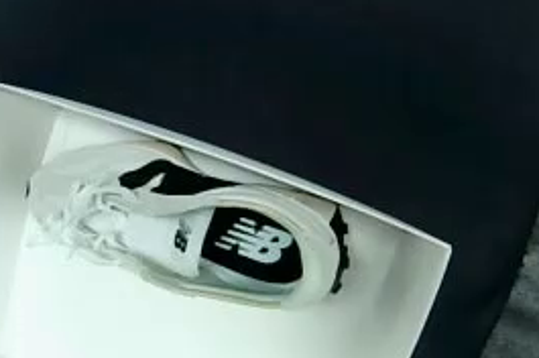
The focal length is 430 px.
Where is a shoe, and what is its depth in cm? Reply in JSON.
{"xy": [129, 204], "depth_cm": 31.5}
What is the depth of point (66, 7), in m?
0.406
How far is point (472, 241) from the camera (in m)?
0.344
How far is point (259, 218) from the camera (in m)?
0.337
